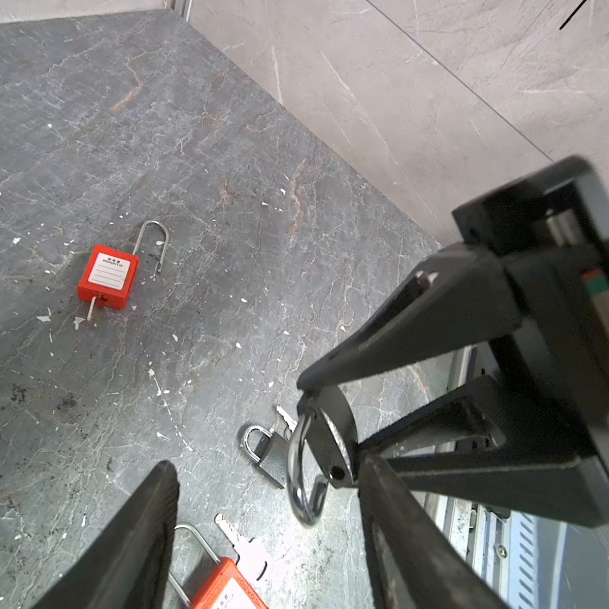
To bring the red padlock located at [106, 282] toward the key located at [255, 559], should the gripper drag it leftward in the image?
no

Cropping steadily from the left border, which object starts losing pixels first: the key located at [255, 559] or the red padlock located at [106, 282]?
the red padlock

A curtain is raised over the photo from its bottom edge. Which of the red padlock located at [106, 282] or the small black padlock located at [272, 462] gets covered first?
the small black padlock

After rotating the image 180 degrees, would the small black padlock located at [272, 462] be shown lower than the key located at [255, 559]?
yes

